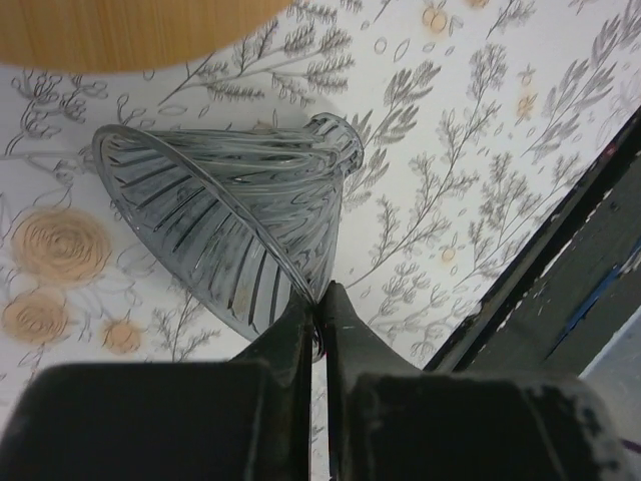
Query: how much further back is pixel (480, 228) compared to pixel (444, 129)
Report lengths in cm. Round it.
Result: 3 centimetres.
Query: Which is closer to the camera if you compare pixel (434, 81) and pixel (203, 136)?
Result: Should be pixel (203, 136).
Query: how much further is pixel (441, 137) than pixel (235, 133) from the cam
Report lengths in cm. Round it.
Result: 4 centimetres more distance.
Query: How far does the camera sit from pixel (385, 36)? Report lengths in cm. Round it.
Result: Depth: 19 centimetres.
Query: What is the true 3D distance from pixel (434, 81) to pixel (480, 228)? Report lengths in cm. Round it.
Result: It's about 10 centimetres.
